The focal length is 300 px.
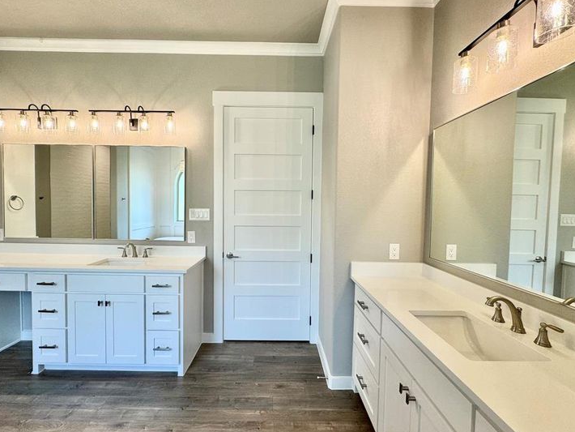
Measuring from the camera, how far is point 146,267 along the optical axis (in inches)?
94.3

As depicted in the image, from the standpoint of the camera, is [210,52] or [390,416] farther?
[210,52]

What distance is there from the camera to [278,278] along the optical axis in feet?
9.76

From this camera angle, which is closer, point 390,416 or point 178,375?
point 390,416

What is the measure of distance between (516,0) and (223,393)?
2.84 m

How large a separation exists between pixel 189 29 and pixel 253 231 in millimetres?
1865

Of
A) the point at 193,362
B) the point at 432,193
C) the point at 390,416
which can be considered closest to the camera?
the point at 390,416

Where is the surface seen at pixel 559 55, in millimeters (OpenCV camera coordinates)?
(1077, -637, 1229)

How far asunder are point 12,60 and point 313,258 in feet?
11.2

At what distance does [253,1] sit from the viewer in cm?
222

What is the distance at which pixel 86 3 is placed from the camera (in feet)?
7.39

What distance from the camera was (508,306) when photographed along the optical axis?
136 cm

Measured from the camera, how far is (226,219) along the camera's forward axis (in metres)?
2.92

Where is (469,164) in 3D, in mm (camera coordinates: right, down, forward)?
(1057, -298, 1793)

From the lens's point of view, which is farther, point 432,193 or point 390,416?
point 432,193

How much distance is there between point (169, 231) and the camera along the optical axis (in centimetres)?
289

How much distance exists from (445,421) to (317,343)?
195 centimetres

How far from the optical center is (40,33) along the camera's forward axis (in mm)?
2635

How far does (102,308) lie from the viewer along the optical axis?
2.34 metres

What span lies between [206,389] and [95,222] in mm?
1845

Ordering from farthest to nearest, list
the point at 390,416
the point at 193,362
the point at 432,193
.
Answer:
the point at 193,362 → the point at 432,193 → the point at 390,416

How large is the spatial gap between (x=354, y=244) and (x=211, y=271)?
1455 mm

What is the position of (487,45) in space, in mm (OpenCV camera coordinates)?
(959, -816, 1473)
